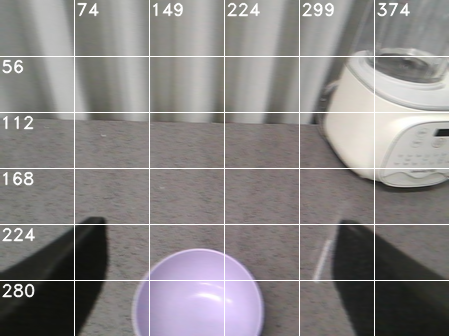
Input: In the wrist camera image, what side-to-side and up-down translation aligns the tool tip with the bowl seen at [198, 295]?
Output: Left by 1.1 inches, down by 9.1 inches
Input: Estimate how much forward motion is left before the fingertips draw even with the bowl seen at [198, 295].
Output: 8.9 inches
